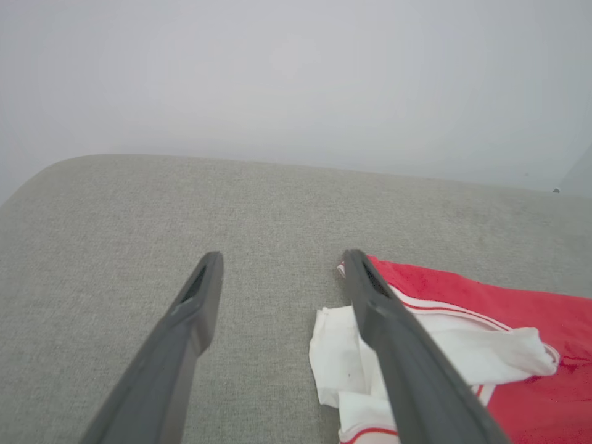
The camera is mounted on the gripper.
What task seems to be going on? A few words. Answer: Handling or folding a garment
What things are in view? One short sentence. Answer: A red and white garment on a grey surface, a pale wall and two dark gripper fingers are in view.
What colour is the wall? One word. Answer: White
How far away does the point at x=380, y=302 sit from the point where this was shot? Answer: 0.077 metres
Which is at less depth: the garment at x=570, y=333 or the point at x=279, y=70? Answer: The garment at x=570, y=333
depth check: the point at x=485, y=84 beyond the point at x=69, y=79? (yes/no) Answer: Yes
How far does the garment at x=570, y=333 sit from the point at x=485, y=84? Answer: 0.467 metres
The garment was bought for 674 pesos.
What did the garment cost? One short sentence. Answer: The garment cost 674 pesos.
